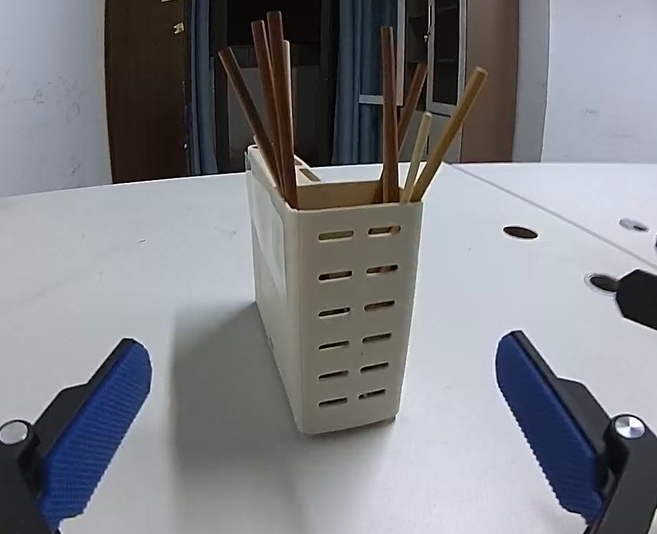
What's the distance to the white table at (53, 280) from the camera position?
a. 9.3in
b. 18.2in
b
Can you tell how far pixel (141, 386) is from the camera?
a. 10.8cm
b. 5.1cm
a
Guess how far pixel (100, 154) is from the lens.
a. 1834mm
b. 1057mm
a
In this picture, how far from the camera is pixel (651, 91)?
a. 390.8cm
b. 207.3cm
b
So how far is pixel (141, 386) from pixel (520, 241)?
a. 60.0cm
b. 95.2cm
a
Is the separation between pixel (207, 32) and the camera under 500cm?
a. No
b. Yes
b
